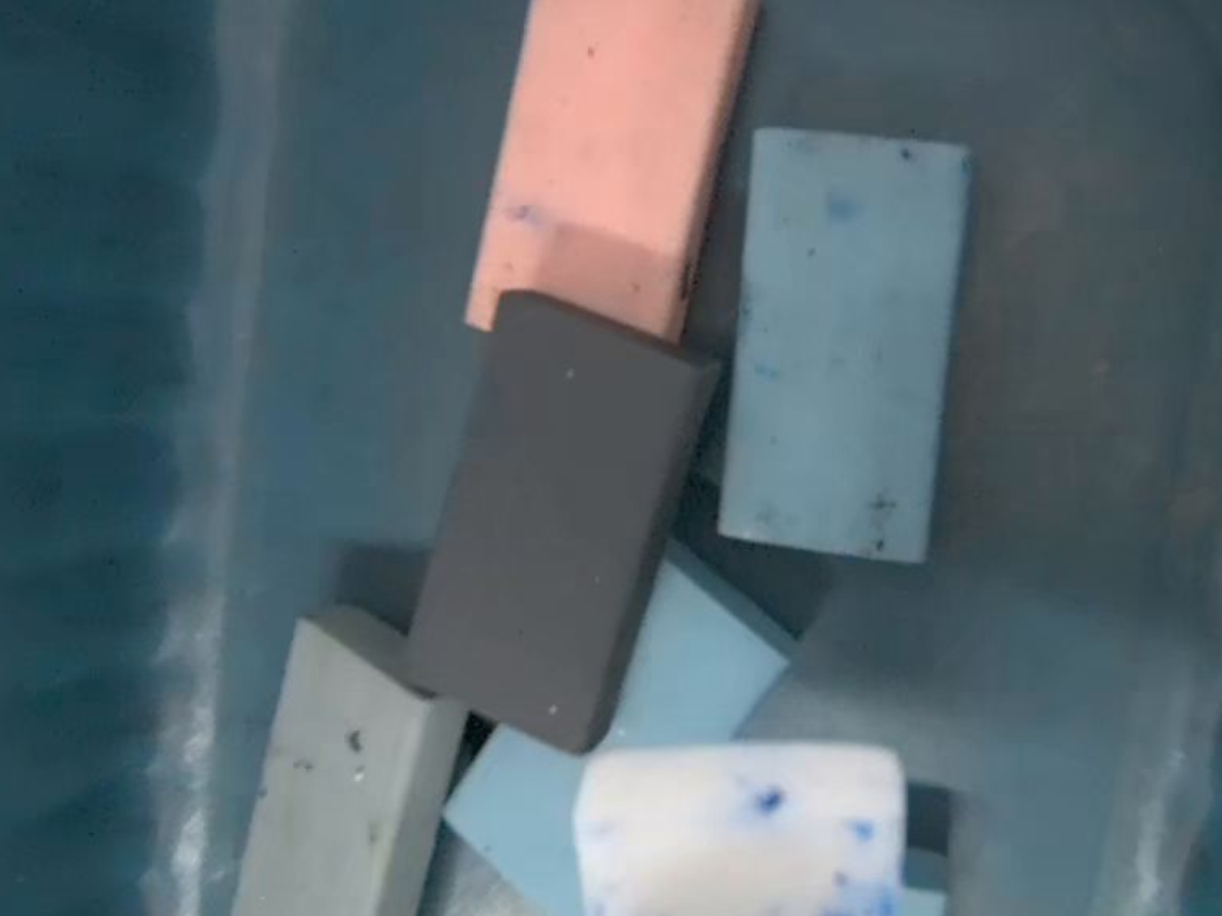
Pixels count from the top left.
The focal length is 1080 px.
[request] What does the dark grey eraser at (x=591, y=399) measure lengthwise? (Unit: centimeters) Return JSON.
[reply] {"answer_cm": 4.5}
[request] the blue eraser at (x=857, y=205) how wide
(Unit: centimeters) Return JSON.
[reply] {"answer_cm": 2.4}
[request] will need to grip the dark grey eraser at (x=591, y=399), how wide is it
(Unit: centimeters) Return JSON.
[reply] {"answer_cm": 2.5}
